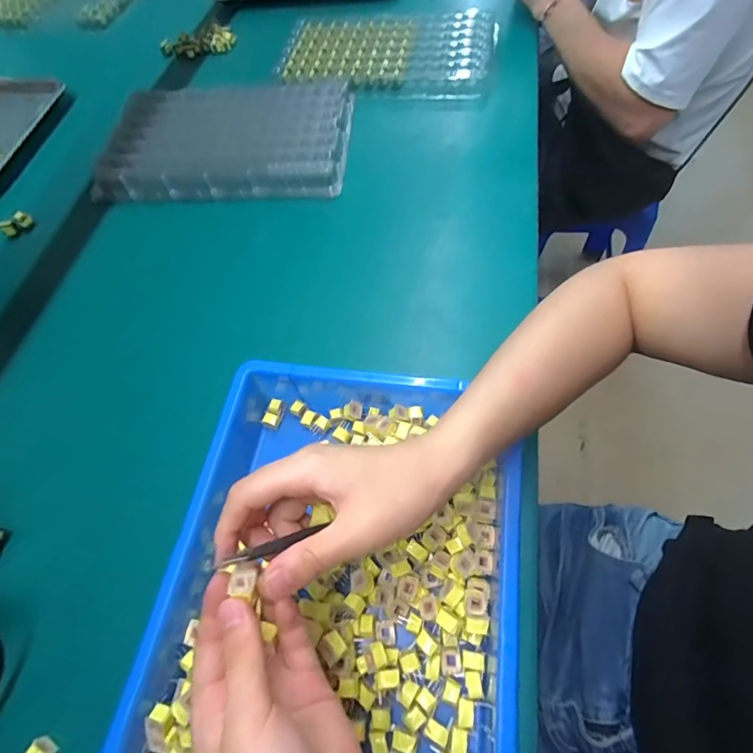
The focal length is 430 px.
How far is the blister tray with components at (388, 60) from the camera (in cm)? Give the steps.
Endpoints: (278, 66), (496, 50)
Real size: about 36.6 cm
Size in pixels = sqrt((496 - 278)^2 + (66 - 50)^2) = 219 px
Depth = focal length * real size / size in pixels = 430 * 36.6 / 219 = 71.9 cm
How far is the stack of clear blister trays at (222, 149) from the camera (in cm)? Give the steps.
Endpoints: (104, 147), (349, 141)
Real size: about 35.8 cm
Size in pixels = sqrt((349 - 104)^2 + (147 - 141)^2) = 245 px
Depth = focal length * real size / size in pixels = 430 * 35.8 / 245 = 62.8 cm
